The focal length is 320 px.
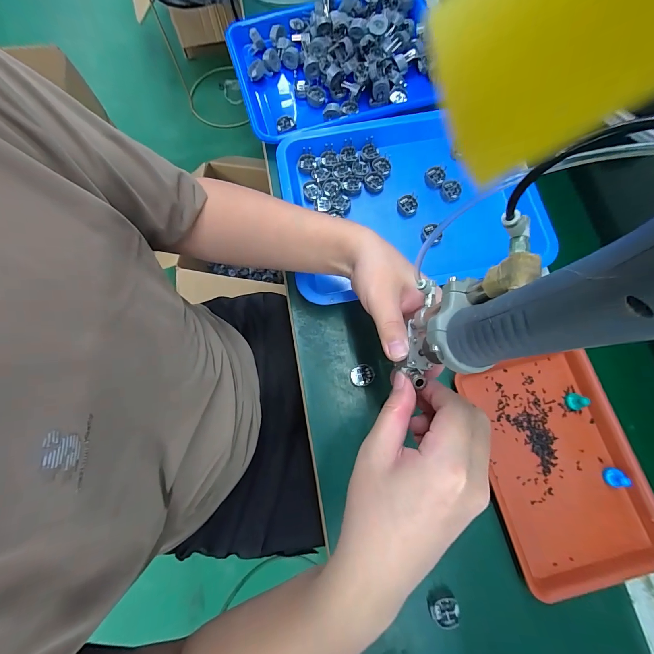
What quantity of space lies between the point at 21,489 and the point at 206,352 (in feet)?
0.65

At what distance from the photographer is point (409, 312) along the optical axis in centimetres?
27.3

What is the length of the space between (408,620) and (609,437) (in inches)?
11.76

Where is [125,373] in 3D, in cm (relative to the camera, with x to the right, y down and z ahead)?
(-14.8, 3.4, 23.6)

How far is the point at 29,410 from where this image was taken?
0.573ft

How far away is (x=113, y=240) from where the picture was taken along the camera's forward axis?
0.23 m

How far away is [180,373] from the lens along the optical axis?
30.0 cm

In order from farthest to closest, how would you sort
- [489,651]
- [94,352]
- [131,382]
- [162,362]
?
[489,651] → [162,362] → [131,382] → [94,352]

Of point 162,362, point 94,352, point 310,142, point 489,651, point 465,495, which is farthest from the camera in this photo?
point 310,142

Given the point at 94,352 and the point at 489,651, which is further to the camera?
the point at 489,651

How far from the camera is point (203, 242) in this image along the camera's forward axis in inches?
14.03

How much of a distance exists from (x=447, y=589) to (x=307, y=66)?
70.8 cm

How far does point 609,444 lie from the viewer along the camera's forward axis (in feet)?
1.20

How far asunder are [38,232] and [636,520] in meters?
0.57

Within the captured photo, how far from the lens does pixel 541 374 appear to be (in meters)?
0.39

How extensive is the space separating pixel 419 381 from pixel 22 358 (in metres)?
0.24

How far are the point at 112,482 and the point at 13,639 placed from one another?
0.270ft

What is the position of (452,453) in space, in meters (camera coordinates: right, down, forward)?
(0.072, 0.073, 0.184)

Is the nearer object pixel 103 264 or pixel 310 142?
pixel 103 264

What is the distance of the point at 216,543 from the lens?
479 mm

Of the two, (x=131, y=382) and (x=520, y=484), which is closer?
(x=131, y=382)

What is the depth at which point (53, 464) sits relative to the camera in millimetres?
187

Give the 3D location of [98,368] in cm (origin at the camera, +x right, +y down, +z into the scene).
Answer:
(-15.2, 2.8, 21.4)
